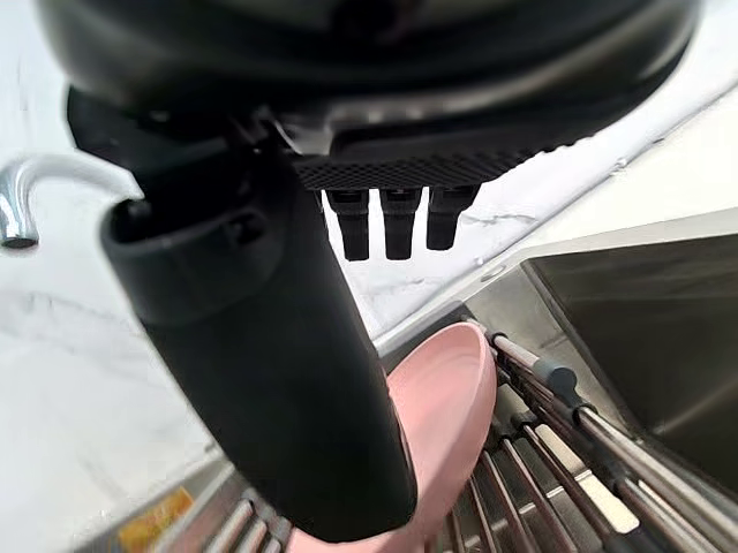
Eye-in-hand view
Measure the straight-line distance from the surface at (631, 120) to the surface at (494, 310).
A) 361 mm B) 110 mm C) 200 mm D) 61 mm
A) 361 mm

How far back from the lens is the surface at (28, 80)?
A) 957 mm B) 482 mm
B) 482 mm

In terms of depth, which comes first from the camera: the surface at (272, 489) or the surface at (401, 89)?
A) the surface at (272, 489) B) the surface at (401, 89)
B) the surface at (401, 89)

camera to the surface at (640, 476) distance pls
A) 270 mm B) 92 mm C) 157 mm D) 464 mm
B) 92 mm

I wonder if the surface at (631, 120) is further away from the camera than the surface at (494, 310).
A) No B) Yes
B) Yes

